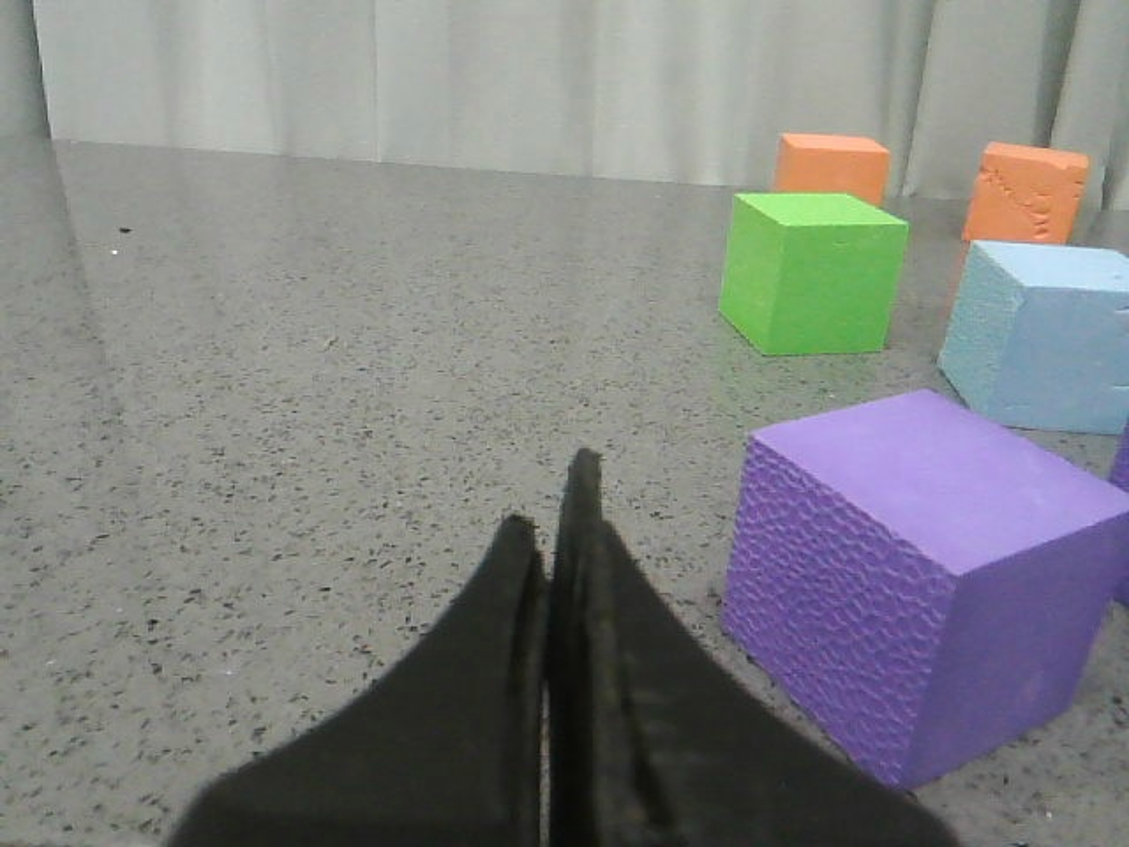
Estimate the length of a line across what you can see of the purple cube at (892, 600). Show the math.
Physical size: about 8.3 cm
Edge pixels: (825, 730), (987, 420)
Apparent size = sqrt((987 - 825)^2 + (730 - 420)^2) = 350 px
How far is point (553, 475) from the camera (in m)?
0.295
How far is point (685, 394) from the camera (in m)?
0.358
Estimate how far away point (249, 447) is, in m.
0.302
